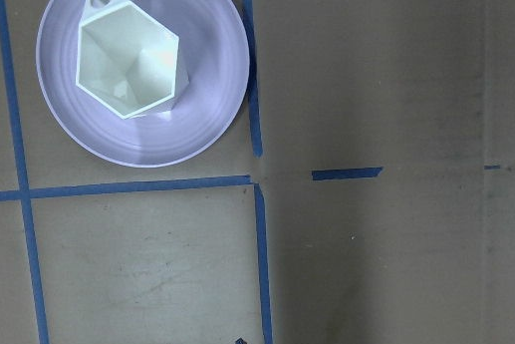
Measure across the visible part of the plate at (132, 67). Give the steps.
True size ~ 20.0 cm
Edges: (37, 67), (248, 67)
Size in pixels = 248 - 37 = 211 px
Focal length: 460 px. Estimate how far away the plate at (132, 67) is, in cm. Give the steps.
Depth = focal length * true size / size in pixels = 460 * 20.0 / 211 = 43.6 cm
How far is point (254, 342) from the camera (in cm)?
50.4
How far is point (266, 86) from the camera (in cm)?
46.4
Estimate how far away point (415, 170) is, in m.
0.481
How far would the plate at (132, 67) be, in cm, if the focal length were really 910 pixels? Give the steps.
Depth = focal length * true size / size in pixels = 910 * 20.0 / 211 = 86.3 cm
